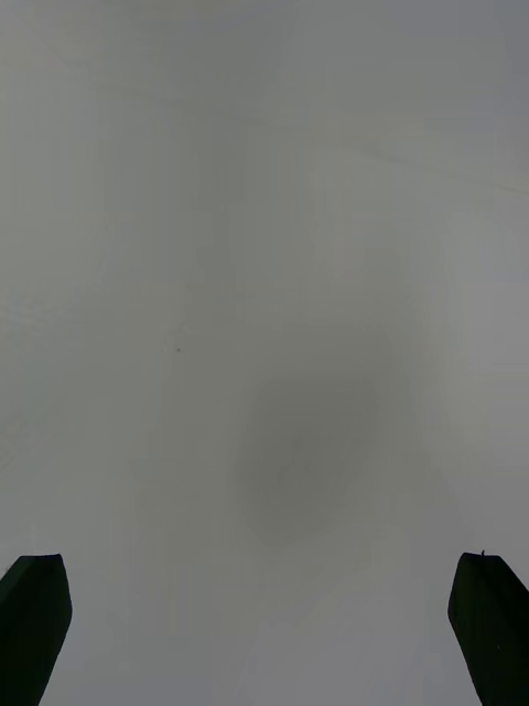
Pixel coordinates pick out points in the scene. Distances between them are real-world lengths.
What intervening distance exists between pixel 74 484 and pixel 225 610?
0.112m

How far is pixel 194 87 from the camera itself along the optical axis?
29.6 centimetres

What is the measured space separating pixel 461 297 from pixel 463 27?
0.793ft

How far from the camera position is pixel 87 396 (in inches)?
9.75

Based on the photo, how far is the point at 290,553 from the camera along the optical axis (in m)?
0.258

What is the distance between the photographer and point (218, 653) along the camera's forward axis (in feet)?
0.789

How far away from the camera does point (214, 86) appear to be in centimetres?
29.9

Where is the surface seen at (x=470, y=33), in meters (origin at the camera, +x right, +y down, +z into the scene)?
(0.177, -0.272, 0.363)

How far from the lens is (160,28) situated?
298 mm

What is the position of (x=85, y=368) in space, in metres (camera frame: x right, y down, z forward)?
(-0.102, 0.009, 0.250)

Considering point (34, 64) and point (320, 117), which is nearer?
point (34, 64)

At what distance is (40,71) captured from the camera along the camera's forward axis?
0.273 metres

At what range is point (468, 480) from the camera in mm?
293

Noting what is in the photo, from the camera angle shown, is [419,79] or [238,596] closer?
[238,596]

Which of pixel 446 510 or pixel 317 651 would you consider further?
pixel 446 510

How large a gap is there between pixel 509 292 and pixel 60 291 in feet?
1.039

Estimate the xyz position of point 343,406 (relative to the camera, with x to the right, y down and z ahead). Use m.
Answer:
(0.053, 0.035, 0.281)

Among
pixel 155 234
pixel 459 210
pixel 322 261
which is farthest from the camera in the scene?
pixel 459 210

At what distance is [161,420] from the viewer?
255 mm

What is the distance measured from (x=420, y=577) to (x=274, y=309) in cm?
19.6

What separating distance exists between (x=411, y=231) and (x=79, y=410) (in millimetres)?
256

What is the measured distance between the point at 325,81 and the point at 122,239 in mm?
197

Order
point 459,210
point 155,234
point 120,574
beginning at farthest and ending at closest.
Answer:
point 459,210 → point 155,234 → point 120,574
